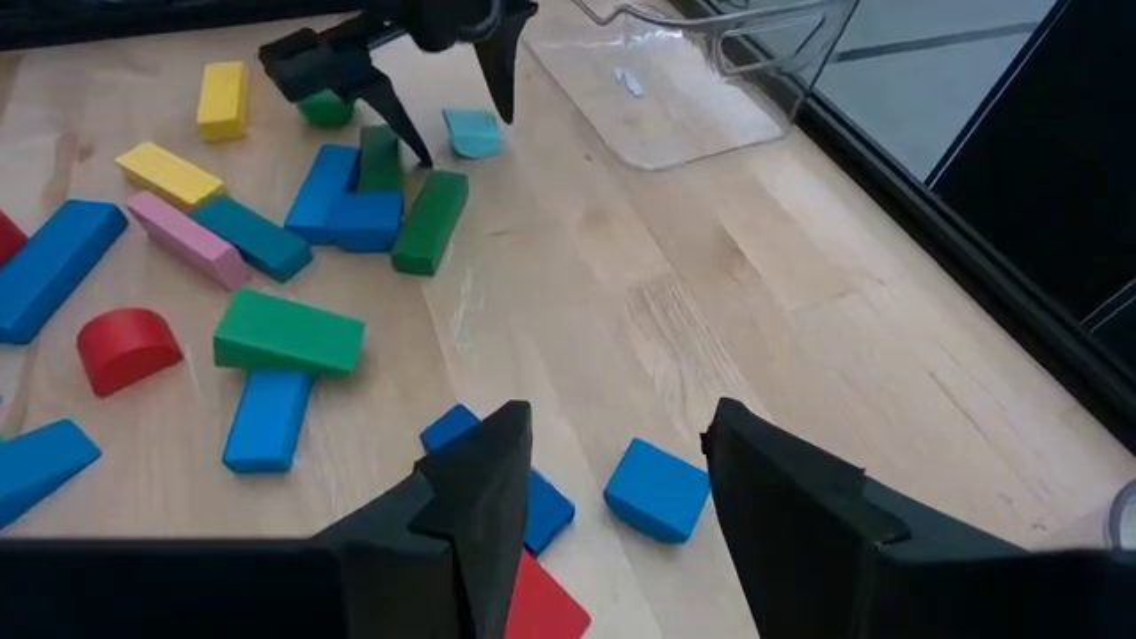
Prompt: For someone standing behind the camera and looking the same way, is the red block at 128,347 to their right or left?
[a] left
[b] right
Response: a

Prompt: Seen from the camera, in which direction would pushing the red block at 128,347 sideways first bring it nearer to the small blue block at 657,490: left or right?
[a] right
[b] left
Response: a

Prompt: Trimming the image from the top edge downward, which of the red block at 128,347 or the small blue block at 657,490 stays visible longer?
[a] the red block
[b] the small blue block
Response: b

